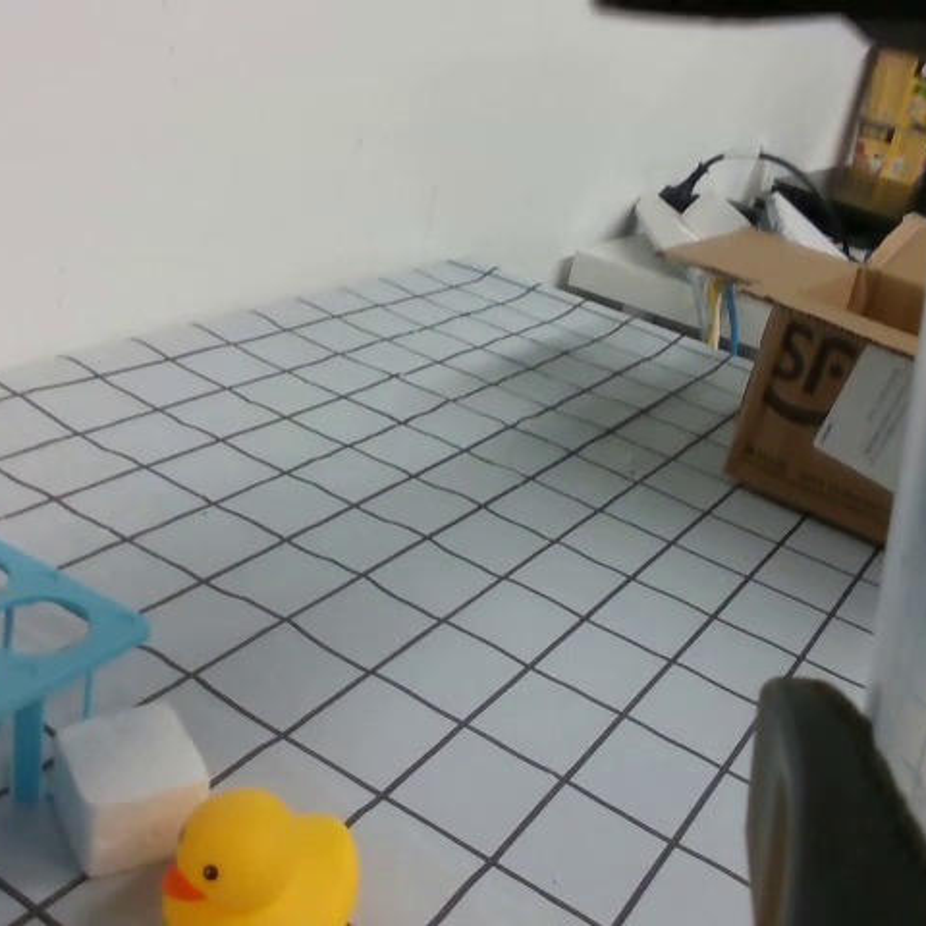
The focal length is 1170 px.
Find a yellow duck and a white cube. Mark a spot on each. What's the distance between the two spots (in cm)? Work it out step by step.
Yellow duck: pixel (259, 863), depth ~ 27.8 cm
White cube: pixel (130, 770), depth ~ 30.7 cm
Difference in the image plane ~ 4.2 cm
Depth difference = 30.7 - 27.8 = 2.9 cm
Total distance = sqrt(difference in the image plane**2 + depth difference**2) = sqrt(4.2**2 + 2.9**2) = 5.1 cm
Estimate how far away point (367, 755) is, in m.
0.374
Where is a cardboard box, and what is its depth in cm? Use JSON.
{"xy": [842, 313], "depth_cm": 56.6}
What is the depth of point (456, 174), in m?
0.901
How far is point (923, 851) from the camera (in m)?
0.081
